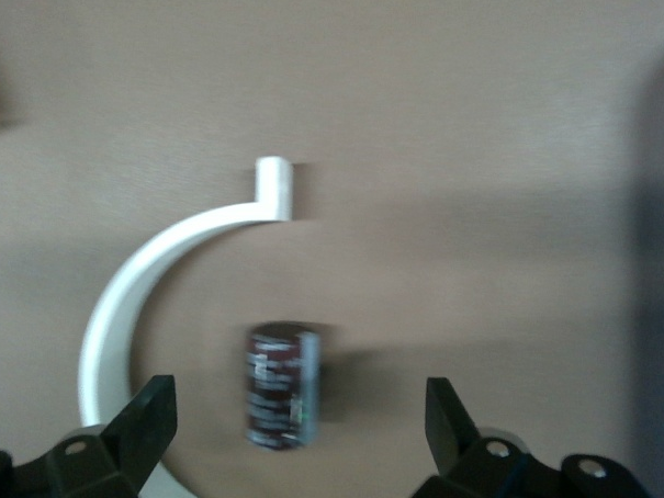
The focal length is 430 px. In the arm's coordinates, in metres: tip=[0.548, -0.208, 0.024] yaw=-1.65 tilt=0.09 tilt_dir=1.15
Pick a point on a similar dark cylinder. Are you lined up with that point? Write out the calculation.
Similar dark cylinder: at (283, 386)
Where the gripper would land: (302, 393)
Offset right in the image ≈ -0.007 m
Offset up in the image ≈ 0.003 m
Image right, in the arm's axes = (cos(yaw), sin(yaw)) = (cos(-1.65), sin(-1.65)) = (-0.079, -0.997)
Image up, in the arm's axes = (-sin(yaw), cos(yaw)) = (0.997, -0.079)
Move = offset right × image right + offset up × image up = -0.007 × (-0.079, -0.997) + 0.003 × (0.997, -0.079) = (0.004, 0.007) m
New position = tip + move = (0.548, -0.208) + (0.004, 0.007) = (0.552, -0.201) m
Length of the move = √(0.004² + 0.007²) = 0.008 m
Lined up (within 0.02 m)? 0.008 < 0.02, so yes
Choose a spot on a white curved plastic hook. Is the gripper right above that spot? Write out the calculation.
White curved plastic hook: at (158, 261)
Where the gripper would land: (302, 393)
Offset right in the image ≈ -0.061 m
Offset up in the image ≈ 0.052 m
Image right, in the arm's axes = (cos(yaw), sin(yaw)) = (cos(-1.65), sin(-1.65)) = (-0.079, -0.997)
Image up, in the arm's axes = (-sin(yaw), cos(yaw)) = (0.997, -0.079)
Move = offset right × image right + offset up × image up = -0.061 × (-0.079, -0.997) + 0.052 × (0.997, -0.079) = (0.057, 0.057) m
New position = tip + move = (0.548, -0.208) + (0.057, 0.057) = (0.605, -0.151) m
Length of the move = √(0.057² + 0.057²) = 0.081 m
Lined up (within 0.02 m)? 0.081 ≥ 0.02, so no
